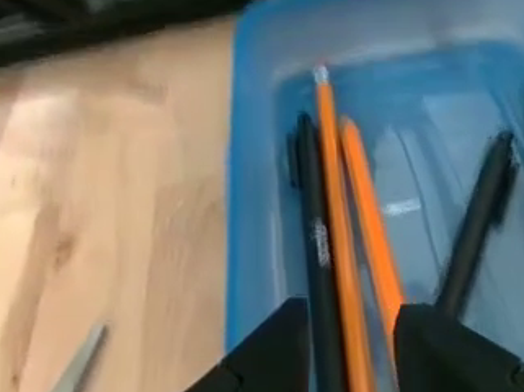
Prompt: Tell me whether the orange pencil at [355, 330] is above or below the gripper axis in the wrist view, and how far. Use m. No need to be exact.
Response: down by 0.03m

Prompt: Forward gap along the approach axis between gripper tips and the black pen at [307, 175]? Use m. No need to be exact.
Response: 0.11m

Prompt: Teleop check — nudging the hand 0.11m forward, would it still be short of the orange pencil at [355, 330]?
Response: no

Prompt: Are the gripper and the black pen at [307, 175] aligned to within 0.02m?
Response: yes

